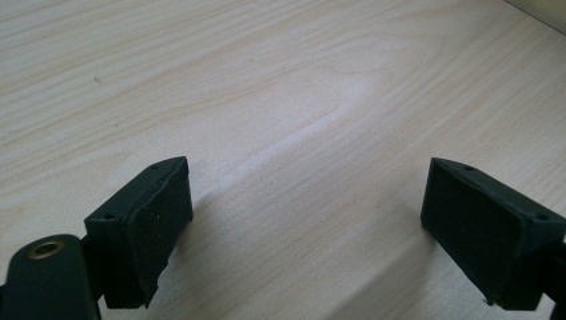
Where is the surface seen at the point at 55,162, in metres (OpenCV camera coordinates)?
(-0.093, 0.001, 0.118)

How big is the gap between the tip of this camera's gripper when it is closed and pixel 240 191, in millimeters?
27

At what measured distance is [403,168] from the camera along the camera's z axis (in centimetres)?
12.0

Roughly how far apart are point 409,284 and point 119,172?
11.8 cm

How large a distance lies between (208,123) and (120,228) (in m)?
0.076

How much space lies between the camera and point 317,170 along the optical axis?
11.9cm

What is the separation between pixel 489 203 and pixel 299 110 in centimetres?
8.2

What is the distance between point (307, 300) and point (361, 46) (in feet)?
0.406

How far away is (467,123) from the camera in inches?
5.14

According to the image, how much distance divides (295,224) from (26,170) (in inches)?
4.35

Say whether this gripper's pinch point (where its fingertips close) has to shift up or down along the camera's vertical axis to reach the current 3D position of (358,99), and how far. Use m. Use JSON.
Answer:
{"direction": "up", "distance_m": 0.036}

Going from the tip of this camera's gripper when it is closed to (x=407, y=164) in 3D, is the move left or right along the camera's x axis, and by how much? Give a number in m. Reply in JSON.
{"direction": "right", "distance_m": 0.043}

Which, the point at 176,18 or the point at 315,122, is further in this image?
the point at 176,18

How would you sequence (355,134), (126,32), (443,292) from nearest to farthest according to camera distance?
(443,292) → (355,134) → (126,32)

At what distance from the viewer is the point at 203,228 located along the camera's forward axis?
0.353 ft

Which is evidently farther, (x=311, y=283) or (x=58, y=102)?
(x=58, y=102)

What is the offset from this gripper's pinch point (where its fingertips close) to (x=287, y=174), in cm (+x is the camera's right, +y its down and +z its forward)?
(-0.8, -0.2, 0.4)

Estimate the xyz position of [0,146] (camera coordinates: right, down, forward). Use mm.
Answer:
(-118, -6, 120)

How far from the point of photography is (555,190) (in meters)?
0.116

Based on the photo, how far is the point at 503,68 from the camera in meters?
0.146

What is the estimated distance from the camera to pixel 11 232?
0.105 metres

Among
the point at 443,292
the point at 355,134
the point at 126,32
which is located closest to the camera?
the point at 443,292

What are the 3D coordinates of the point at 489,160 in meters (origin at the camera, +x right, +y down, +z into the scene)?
(0.088, 0.000, 0.123)

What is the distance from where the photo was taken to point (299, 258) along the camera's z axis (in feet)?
0.341

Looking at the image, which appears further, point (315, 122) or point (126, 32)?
point (126, 32)

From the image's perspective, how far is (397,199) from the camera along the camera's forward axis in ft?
0.375

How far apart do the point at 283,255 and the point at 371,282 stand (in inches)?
1.27
